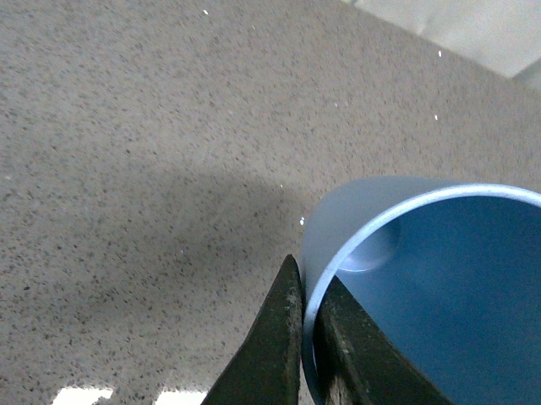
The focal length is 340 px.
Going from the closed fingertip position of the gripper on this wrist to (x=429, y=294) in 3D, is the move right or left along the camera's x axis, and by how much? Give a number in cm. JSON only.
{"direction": "right", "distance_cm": 5.8}

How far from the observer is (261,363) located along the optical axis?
0.202ft

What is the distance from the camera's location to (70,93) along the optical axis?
0.807ft

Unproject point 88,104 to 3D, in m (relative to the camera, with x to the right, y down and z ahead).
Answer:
(-0.135, -0.076, 0.248)

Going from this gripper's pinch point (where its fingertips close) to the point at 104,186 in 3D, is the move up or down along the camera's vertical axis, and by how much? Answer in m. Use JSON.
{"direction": "up", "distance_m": 0.033}

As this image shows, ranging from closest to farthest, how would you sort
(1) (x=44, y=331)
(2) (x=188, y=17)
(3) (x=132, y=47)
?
1. (1) (x=44, y=331)
2. (3) (x=132, y=47)
3. (2) (x=188, y=17)

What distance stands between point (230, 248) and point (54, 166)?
13.4cm

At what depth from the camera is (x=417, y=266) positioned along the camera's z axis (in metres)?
0.154

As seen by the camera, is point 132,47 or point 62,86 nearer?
point 62,86

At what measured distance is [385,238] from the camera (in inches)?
6.61

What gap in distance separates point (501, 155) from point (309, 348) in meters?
0.438

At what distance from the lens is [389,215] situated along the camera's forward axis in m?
0.073

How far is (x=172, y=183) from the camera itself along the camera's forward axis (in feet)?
0.833

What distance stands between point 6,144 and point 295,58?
0.831ft

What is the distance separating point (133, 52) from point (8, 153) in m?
0.121

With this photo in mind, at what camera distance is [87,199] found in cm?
22.9

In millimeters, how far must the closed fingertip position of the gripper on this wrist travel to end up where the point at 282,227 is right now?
174

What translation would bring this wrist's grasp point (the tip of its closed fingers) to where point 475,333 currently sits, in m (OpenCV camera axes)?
(0.064, 0.027, 0.019)

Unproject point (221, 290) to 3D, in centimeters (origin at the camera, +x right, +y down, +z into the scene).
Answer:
(-3.6, 6.1, 24.5)

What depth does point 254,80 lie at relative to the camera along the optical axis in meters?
0.309

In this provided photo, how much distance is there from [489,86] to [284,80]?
0.998 ft

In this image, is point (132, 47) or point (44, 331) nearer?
point (44, 331)

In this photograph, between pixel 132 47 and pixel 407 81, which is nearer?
pixel 132 47

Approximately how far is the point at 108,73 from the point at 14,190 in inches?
4.35

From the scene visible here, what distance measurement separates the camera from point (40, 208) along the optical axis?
21.7 cm

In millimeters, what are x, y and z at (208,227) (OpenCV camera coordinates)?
(-47, 15, 254)

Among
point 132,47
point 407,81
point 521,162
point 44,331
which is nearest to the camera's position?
point 44,331
